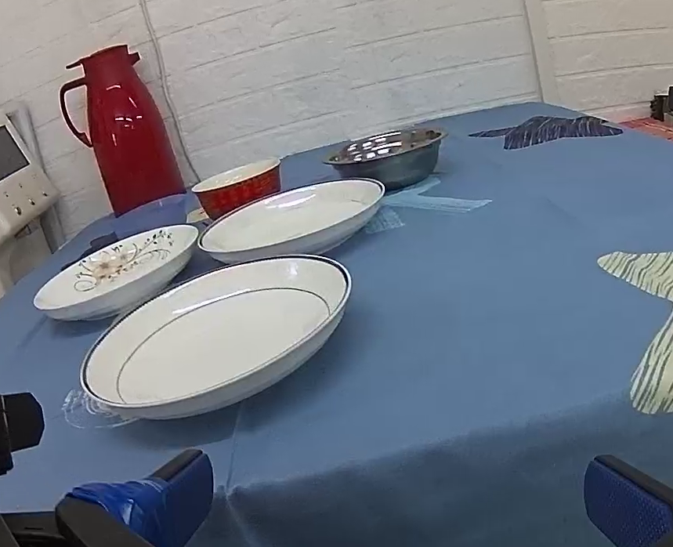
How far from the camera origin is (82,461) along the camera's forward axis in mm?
303

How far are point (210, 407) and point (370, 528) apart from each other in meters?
0.102

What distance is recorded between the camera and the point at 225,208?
64.4 cm

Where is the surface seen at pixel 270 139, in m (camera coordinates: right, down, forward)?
(-0.125, -0.248, 1.070)

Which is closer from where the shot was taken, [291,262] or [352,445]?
[352,445]

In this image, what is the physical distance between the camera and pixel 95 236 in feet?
2.977

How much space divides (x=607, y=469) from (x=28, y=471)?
12.69 inches

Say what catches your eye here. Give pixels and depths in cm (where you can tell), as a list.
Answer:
- plain white plate (292,215): 60.1 cm
- steel bowl (388,157)
- flower-patterned plate (116,270)
- red bowl (237,185)

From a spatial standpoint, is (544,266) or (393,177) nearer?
(544,266)

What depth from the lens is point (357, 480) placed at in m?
0.242

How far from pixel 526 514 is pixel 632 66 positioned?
106.9cm

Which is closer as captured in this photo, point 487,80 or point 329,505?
point 329,505

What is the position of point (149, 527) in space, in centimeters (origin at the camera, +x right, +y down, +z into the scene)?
(-3.5, 4.5, 9.5)

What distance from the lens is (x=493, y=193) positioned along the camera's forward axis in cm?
54.2

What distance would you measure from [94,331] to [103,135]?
0.572m

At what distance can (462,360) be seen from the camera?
0.973ft

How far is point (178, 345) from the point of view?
38.5 centimetres

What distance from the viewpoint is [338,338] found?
357 millimetres
